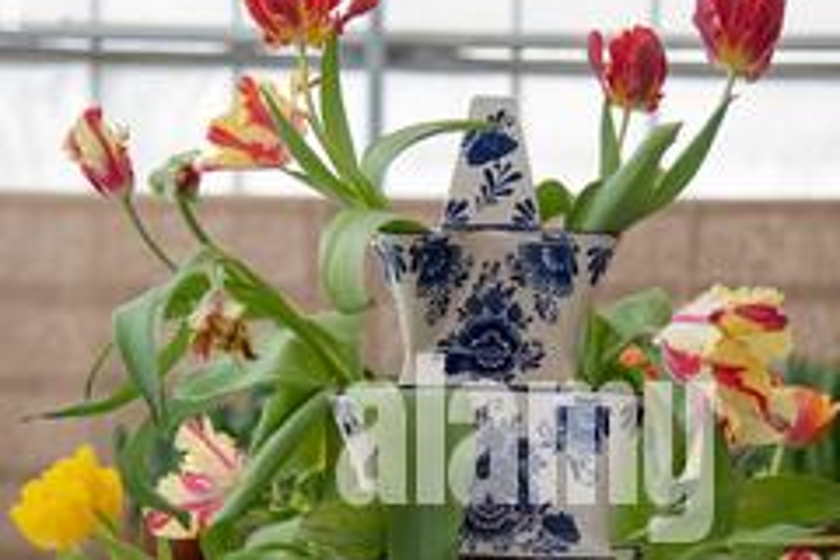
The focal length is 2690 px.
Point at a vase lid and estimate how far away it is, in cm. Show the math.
Pixel: (491, 173)
Endpoints: (488, 229), (495, 99)
Span in pixels = sqrt((495 - 488)^2 + (229 - 99)^2) = 130 px
Real span: about 6.4 cm
Distance from the camera = focal length * real span / span in pixels = 2690 * 6.4 / 130 = 132.4 cm
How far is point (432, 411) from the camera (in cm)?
124.3
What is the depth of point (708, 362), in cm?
125.6
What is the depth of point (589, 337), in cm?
138.7
